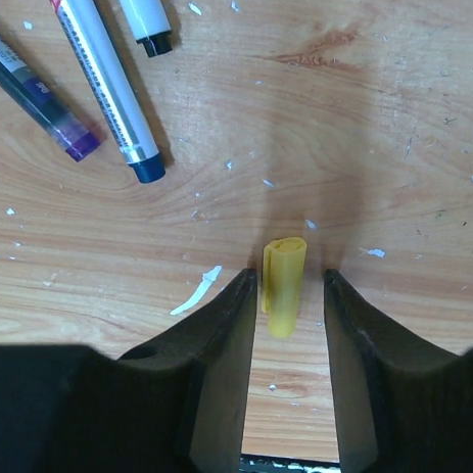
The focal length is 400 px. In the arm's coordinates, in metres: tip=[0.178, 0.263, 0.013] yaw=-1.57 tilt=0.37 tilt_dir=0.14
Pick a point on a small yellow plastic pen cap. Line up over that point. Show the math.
Small yellow plastic pen cap: at (283, 263)
Going straight down, the gripper lands at: (276, 277)
Gap right in the image ≈ 0.004 m
Gap up in the image ≈ 0.011 m
Image right, in the arm's axes = (cos(yaw), sin(yaw)) = (cos(-1.57), sin(-1.57)) = (0.001, -1.000)
Image up, in the arm's axes = (-sin(yaw), cos(yaw)) = (1.000, 0.001)
Move = gap right × image right + gap up × image up = 0.004 × (0.001, -1.000) + 0.011 × (1.000, 0.001) = (0.011, -0.004) m
New position = tip + move = (0.178, 0.263) + (0.011, -0.004) = (0.189, 0.259) m
Length of the move = √(0.011² + (-0.004)²) = 0.012 m
Already lined up (within 0.02 m)? 0.012 < 0.02, so yes
